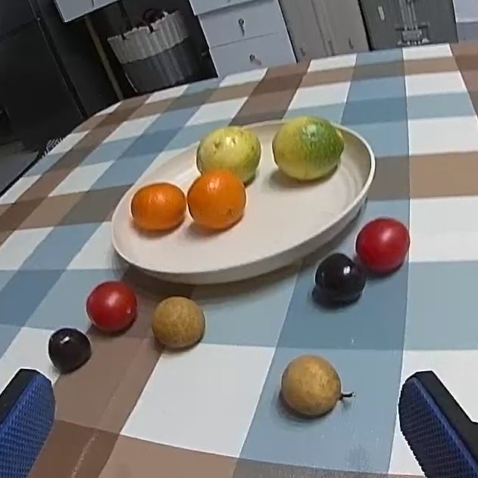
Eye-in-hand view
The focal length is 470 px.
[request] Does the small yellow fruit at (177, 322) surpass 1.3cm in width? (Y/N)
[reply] Y
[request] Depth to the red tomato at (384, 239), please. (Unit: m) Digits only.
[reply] 0.242
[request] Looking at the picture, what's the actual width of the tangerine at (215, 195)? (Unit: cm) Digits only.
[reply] 4.0
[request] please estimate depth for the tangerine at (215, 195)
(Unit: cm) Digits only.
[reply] 31.2
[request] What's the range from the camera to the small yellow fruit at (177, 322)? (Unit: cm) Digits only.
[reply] 24.4
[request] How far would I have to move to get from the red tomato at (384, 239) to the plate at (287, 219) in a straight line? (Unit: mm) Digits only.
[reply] 90
